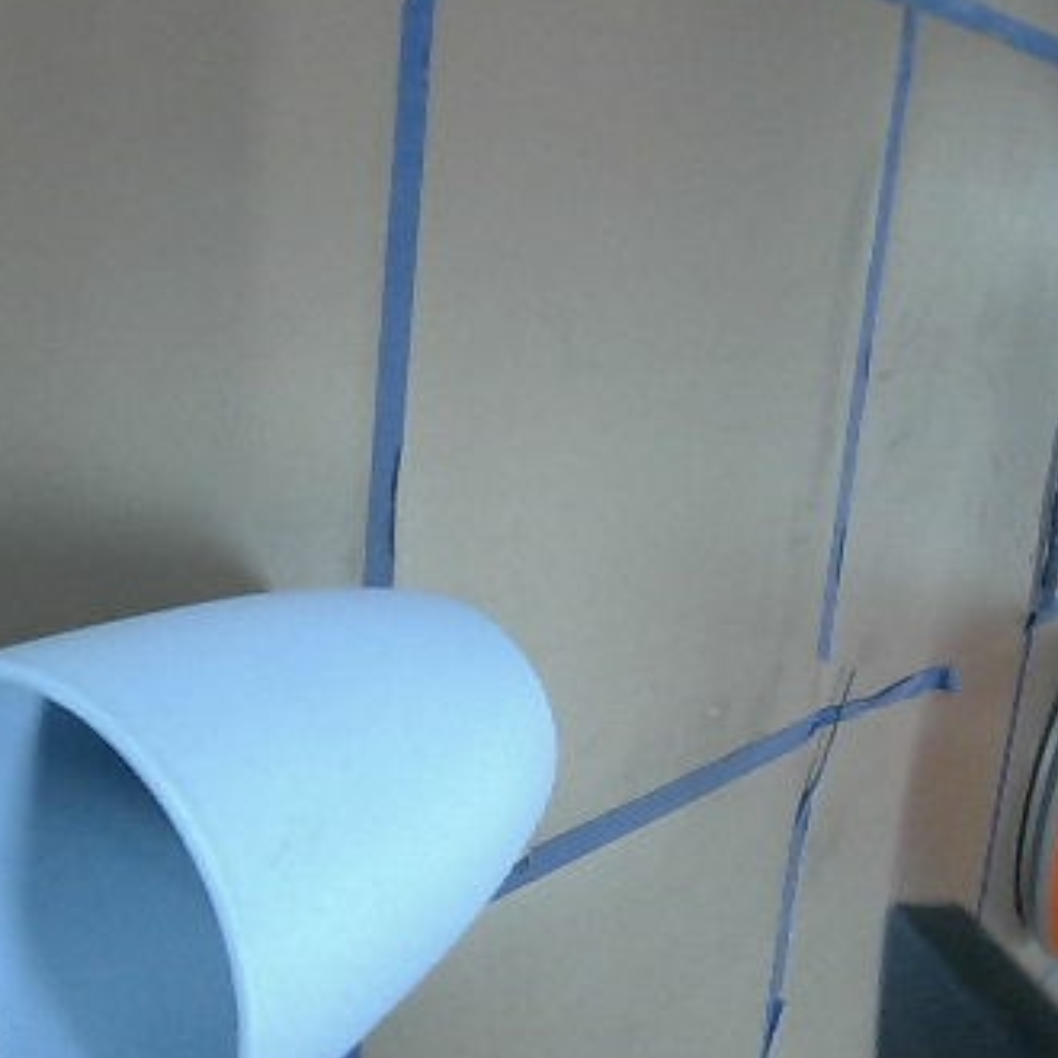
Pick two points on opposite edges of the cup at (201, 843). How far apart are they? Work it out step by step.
True size ≈ 7.6 cm
Edges: (15, 649), (372, 1022)
Size in the image = √((372 - 15)² + (1022 - 649)²) = 516 px
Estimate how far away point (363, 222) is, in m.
0.30
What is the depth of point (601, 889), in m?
0.42
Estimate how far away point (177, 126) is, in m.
0.26
